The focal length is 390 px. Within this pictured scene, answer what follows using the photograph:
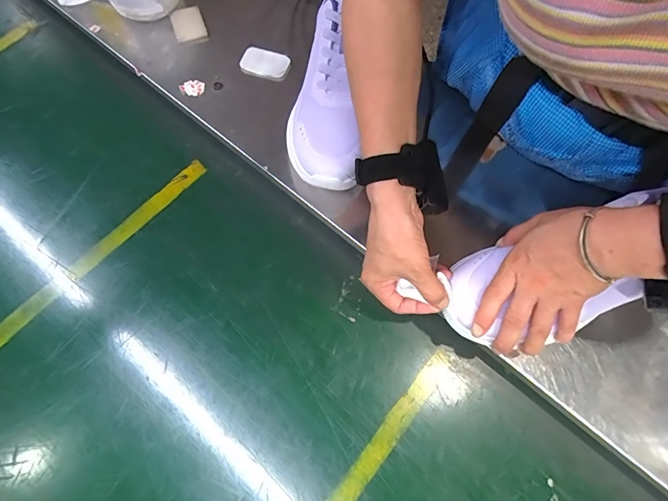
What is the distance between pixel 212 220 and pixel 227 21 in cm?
28.8

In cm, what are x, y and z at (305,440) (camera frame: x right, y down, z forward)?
(-2.7, 17.9, 37.5)

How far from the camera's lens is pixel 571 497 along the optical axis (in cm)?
36.7

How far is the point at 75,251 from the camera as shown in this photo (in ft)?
1.40

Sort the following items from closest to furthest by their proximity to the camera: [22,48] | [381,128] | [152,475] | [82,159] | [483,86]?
[381,128] < [152,475] < [483,86] < [82,159] < [22,48]

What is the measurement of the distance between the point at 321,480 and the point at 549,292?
0.26 meters

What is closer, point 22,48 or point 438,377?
point 438,377

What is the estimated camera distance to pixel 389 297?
0.37 meters

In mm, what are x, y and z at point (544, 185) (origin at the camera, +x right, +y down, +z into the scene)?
(252, -79, 468)

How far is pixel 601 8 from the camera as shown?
193 millimetres

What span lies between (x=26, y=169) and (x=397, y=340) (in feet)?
1.55

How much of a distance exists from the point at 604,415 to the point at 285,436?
29.9 cm

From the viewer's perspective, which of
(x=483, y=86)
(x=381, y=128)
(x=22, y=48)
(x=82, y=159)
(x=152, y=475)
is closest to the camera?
(x=381, y=128)

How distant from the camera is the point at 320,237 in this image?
17.73 inches

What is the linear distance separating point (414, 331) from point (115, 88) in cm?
47.3

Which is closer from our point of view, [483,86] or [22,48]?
[483,86]

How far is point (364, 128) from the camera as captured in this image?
0.32 metres

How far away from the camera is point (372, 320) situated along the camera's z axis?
41.5 centimetres

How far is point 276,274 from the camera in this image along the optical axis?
429mm

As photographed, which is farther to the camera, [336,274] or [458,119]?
[458,119]

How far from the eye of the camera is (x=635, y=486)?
0.37 meters

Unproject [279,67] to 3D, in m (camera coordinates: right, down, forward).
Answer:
(-0.070, -0.234, 0.492)

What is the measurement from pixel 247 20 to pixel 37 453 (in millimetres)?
542
